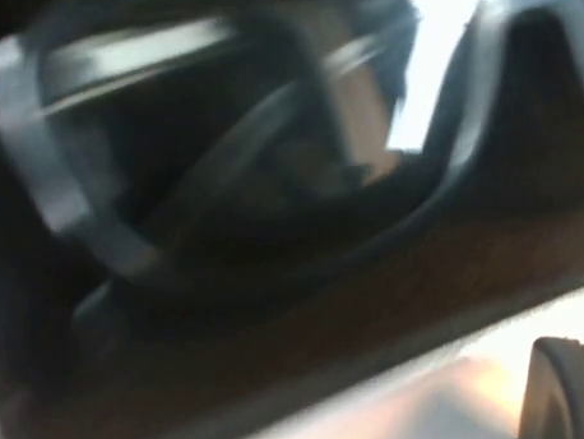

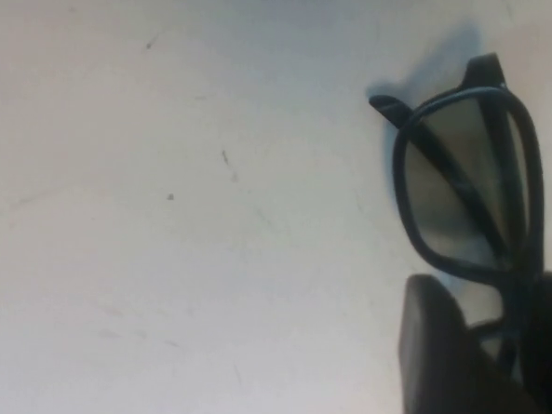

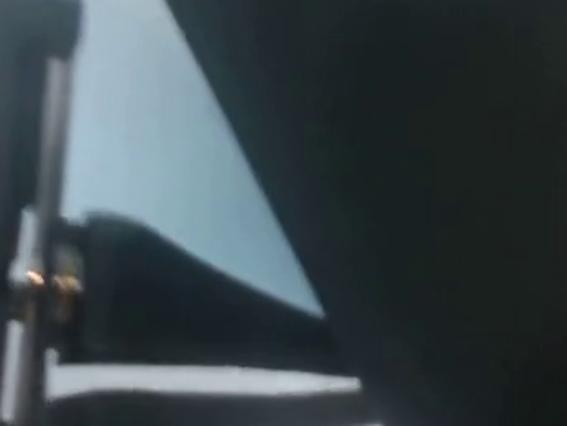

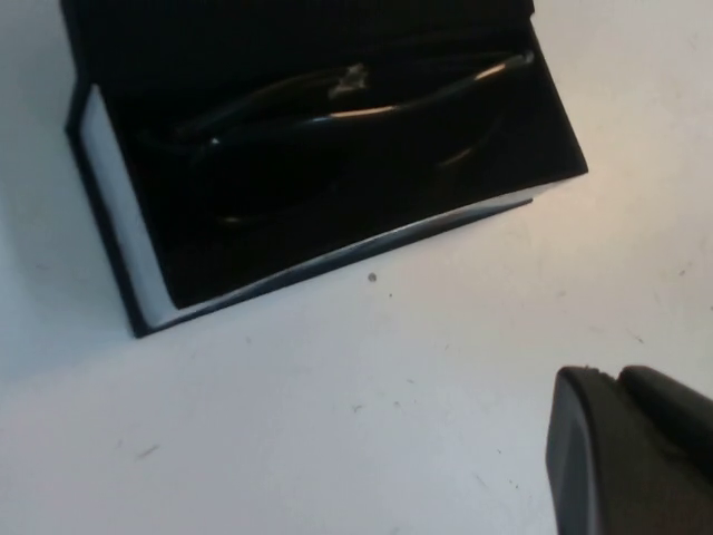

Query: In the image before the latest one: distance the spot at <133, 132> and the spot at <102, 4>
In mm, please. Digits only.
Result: 37
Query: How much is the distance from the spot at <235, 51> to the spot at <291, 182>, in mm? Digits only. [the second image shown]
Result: 51
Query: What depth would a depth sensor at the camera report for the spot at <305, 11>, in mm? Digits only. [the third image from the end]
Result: 200
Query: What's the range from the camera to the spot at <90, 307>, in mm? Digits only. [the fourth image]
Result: 217
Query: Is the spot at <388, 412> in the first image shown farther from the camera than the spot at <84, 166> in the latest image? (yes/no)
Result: no
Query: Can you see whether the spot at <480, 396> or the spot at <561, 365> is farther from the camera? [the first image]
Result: spot at <480, 396>
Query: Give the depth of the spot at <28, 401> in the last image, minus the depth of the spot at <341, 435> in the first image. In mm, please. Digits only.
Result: 67
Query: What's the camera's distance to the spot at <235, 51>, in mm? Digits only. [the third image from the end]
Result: 201
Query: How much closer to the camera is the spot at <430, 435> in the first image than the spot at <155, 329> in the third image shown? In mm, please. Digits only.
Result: 36
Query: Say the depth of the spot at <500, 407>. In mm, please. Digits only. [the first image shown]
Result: 146
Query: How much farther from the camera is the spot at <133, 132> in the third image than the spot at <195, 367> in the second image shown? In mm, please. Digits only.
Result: 68
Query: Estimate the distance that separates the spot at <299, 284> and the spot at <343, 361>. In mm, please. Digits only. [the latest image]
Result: 32
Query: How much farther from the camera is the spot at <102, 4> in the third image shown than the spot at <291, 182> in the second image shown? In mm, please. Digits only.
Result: 76
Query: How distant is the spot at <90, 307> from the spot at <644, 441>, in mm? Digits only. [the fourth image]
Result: 180
